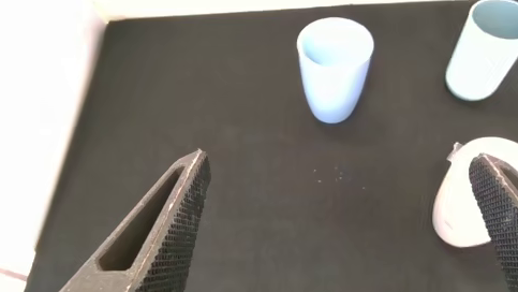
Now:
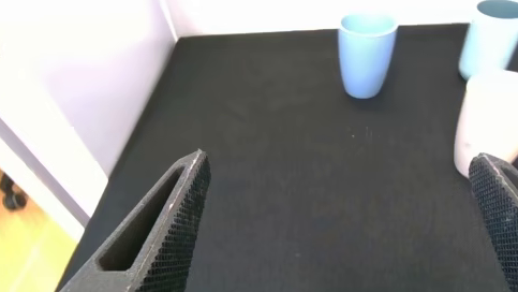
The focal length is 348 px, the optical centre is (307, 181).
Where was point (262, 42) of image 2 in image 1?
[213, 29]
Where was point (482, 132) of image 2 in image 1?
[466, 217]
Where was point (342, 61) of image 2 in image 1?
[306, 85]
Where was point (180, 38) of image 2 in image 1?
[110, 21]
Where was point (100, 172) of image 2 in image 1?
[25, 243]
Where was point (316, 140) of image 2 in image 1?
[278, 188]
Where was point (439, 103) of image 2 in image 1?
[421, 131]
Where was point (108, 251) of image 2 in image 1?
on the gripper
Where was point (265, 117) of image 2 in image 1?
[218, 153]
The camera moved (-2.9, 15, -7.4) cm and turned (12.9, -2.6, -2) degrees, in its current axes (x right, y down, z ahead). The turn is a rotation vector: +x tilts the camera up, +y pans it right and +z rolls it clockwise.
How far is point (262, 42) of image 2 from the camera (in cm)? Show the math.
In image 1: (213, 29)
Lens distortion: small
Without the rotation = (213, 29) rotated by (-12.9, 2.6, 2) degrees = (239, 114)
Parallax in y = 114 − 42 = 72 px
Pixels from centre = 114 − 181 = -67 px
Depth = (focal length × move down − pixels from centre × move ahead) / parallax = (348 × 15 − (-67) × (-7.4)) / 72 = (5220 − 495.8) / 72 = 4724.2 / 72 = 65.6 cm
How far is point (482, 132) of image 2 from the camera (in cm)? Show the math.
In image 1: (466, 217)
Lens distortion: small
Without the rotation = (466, 217) rotated by (-12.9, 2.6, 2) degrees = (492, 308)
Parallax in y = 308 − 132 = 176 px
Pixels from centre = 308 − 181 = 127 px
Depth = (focal length × move down − pixels from centre × move ahead) / parallax = (348 × 15 − 127 × (-7.4)) / 176 = (5220 − (-939.8)) / 176 = 6159.8 / 176 = 35.0 cm
